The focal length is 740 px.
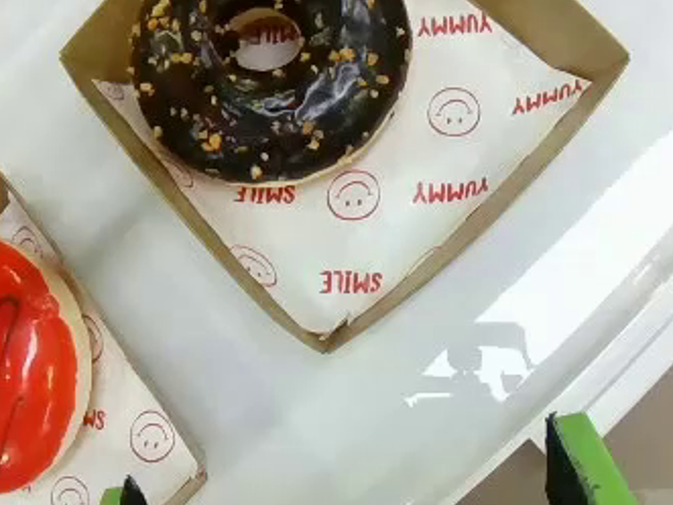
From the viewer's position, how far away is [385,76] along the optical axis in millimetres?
223

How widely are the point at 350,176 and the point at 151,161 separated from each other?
0.066 metres

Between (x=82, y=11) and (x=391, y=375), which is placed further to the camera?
(x=82, y=11)

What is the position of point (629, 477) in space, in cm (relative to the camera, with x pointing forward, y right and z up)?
(23.3, 10.1, -7.7)

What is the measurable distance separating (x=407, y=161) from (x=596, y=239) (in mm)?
67

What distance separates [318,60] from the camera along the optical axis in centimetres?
22.3

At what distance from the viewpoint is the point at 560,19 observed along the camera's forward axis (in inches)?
8.78

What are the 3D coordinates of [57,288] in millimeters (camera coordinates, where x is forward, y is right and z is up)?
(238, -94, -13)

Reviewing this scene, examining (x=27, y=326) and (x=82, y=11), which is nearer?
(x=27, y=326)

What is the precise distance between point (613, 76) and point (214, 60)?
12.7cm

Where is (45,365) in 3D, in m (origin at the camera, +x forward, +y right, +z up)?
(0.227, -0.095, -0.038)

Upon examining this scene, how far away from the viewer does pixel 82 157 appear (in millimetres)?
263

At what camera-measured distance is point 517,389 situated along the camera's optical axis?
0.229 metres

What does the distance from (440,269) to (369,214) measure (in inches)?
1.12

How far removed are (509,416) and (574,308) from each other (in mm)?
40

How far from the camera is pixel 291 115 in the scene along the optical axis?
224 millimetres

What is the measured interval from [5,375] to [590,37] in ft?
0.722

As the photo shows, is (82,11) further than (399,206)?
Yes

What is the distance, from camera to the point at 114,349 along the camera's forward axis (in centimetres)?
25.3

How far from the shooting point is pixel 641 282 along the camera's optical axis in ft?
0.741

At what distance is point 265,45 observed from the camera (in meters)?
0.236
